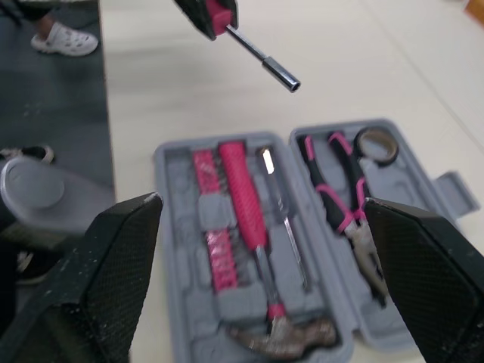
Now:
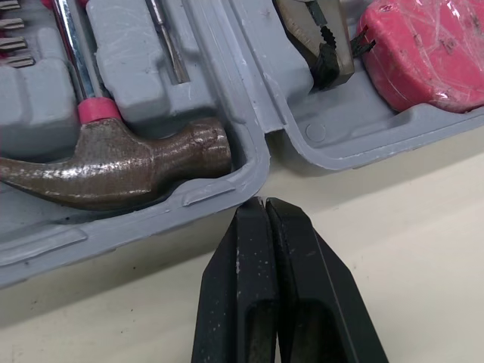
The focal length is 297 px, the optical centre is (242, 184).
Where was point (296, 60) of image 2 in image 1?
[364, 288]
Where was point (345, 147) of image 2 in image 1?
[390, 339]
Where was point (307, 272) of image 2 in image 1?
on the gripper
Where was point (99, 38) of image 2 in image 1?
[276, 273]
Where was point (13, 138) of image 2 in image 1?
[243, 321]
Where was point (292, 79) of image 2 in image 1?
[362, 297]
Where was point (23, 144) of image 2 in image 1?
[245, 323]
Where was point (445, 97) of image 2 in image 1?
hidden
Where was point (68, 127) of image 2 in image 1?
[263, 316]
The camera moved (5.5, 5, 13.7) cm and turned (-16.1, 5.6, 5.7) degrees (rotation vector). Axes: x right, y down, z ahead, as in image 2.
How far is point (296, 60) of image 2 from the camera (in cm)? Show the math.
Same point in image 1: (364, 288)
Lens distortion: small
Without the rotation = (364, 288) rotated by (16.1, -5.6, -5.7) degrees = (331, 189)
Shift in y = 189 - 60 = 129 px
Pixels from centre = 189 - 184 = 5 px
Depth = (focal length · move down - pixels from centre · move ahead) / shift = (297 · 5 - 5 · 13.7) / 129 = (1485 - 68.5) / 129 = 1416.5 / 129 = 11.0 cm
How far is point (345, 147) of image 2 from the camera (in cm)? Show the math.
Same point in image 1: (390, 339)
Lens distortion: small
Without the rotation = (390, 339) rotated by (16.1, -5.6, -5.7) degrees = (353, 229)
Shift in y = 229 - 147 = 82 px
Pixels from centre = 229 - 184 = 45 px
Depth = (focal length · move down - pixels from centre · move ahead) / shift = (297 · 5 - 45 · 13.7) / 82 = (1485 - 616.5) / 82 = 868.5 / 82 = 10.6 cm
